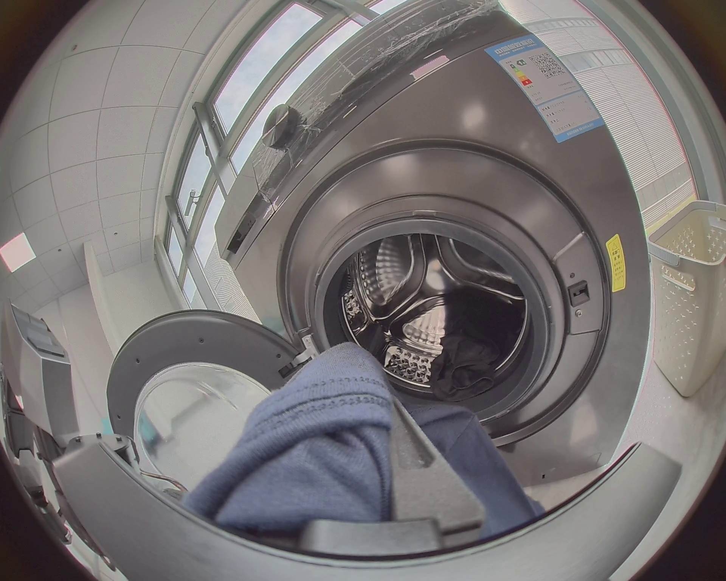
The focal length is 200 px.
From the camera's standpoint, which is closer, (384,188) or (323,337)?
(384,188)

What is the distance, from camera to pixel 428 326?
536mm

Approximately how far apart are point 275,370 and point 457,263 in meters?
0.436

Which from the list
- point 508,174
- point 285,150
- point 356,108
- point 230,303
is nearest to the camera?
point 508,174

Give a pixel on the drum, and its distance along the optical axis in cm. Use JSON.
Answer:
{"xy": [423, 317], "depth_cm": 53.5}

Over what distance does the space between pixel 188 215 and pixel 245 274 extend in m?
2.366

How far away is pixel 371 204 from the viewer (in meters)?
0.199

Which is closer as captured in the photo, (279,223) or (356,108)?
(356,108)

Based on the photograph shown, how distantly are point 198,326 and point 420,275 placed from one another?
1.554 ft

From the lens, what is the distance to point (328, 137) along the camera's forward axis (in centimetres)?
17.7

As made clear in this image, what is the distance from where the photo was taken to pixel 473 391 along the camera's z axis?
272 millimetres

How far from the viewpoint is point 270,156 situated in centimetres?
21.7

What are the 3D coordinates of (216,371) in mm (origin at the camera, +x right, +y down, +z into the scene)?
(-230, 128, 248)

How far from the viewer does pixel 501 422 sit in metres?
0.217

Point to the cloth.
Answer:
(324, 454)

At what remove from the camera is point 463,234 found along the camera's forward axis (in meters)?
0.165

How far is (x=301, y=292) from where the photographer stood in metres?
0.296

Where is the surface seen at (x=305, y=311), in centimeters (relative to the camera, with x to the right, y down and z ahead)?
(-9.5, 3.5, 30.9)

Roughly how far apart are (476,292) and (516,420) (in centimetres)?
30.4
